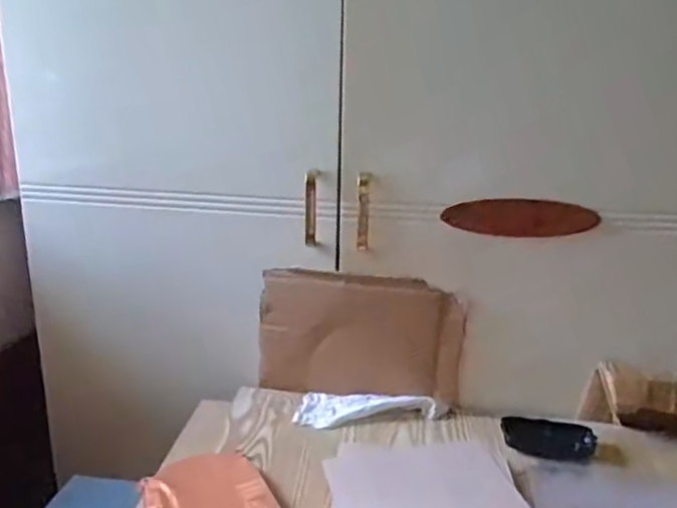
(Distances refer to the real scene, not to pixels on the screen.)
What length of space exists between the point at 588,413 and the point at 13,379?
2.979 ft

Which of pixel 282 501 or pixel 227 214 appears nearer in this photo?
pixel 282 501

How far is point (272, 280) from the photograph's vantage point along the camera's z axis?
2.728 feet

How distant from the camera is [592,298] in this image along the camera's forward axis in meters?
0.830

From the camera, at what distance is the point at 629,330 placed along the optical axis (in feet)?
2.713

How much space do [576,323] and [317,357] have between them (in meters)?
0.359

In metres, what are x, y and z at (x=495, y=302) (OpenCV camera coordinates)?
(0.217, 0.067, 0.844)

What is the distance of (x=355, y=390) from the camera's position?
0.865 meters

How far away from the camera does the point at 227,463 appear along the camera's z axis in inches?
28.00

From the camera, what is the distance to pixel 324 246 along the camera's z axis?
2.662 ft

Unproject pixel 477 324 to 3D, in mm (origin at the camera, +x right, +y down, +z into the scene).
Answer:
(192, 98, 845)

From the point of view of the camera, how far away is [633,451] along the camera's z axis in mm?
790

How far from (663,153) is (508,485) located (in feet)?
1.469

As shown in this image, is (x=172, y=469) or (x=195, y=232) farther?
(x=195, y=232)

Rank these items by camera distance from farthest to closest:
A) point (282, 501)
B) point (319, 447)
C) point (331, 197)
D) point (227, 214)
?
1. point (227, 214)
2. point (331, 197)
3. point (319, 447)
4. point (282, 501)

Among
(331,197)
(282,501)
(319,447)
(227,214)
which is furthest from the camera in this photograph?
(227,214)

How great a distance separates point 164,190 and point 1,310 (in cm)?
35.3

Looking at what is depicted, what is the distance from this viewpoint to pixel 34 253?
932 millimetres

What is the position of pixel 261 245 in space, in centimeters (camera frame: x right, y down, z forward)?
(-12.1, -1.3, 96.2)

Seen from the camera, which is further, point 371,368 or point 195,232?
point 195,232

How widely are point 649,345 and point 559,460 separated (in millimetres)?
208

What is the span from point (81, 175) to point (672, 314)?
0.860 metres

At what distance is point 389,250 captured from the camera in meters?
0.806
